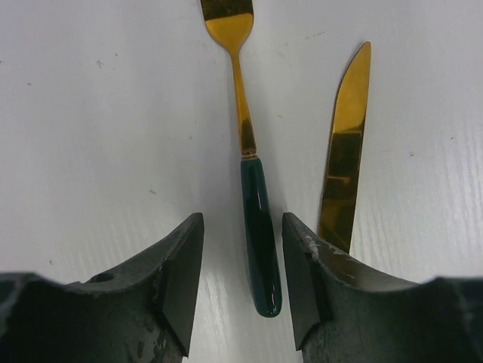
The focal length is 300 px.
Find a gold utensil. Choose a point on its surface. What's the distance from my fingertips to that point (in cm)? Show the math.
Where the fingertips would meet: pixel (241, 219), depth ~ 14.9 cm
Gold utensil: pixel (339, 196), depth ~ 14.2 cm
Ahead = object depth - fingertip depth = 14.2 - 14.9 = -0.7 cm
Right of the fingertips ~ 4.8 cm
Down from the fingertips ~ -1.2 cm
Straight-line distance = sqrt(ahead**2 + right**2 + down**2) = sqrt((-0.7)**2 + 4.8**2 + (-1.2)**2) = 5.0 cm
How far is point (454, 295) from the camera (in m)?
0.033
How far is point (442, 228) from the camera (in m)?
0.142
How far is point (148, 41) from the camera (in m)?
0.140
